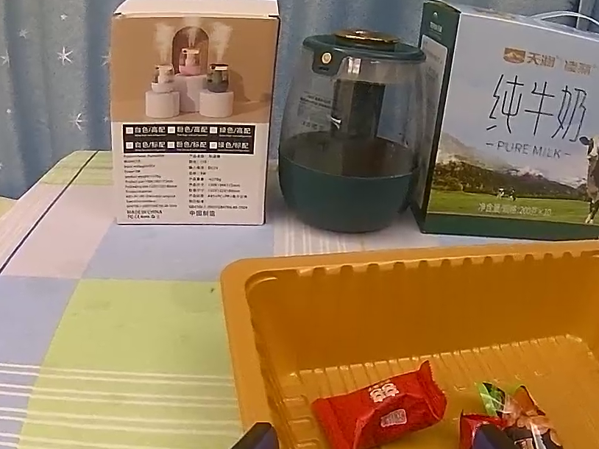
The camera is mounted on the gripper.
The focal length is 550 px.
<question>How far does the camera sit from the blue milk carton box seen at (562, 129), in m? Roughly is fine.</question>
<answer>approximately 0.45 metres</answer>
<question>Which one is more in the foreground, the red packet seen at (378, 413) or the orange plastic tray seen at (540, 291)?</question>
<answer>the red packet</answer>
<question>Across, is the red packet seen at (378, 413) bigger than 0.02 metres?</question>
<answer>yes</answer>
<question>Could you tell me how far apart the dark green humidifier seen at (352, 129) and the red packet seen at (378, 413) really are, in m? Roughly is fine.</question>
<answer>approximately 0.25 metres</answer>
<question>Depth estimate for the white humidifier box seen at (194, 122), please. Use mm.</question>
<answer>approximately 404 millimetres</answer>
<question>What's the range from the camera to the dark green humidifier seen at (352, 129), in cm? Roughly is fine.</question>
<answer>approximately 43 centimetres</answer>
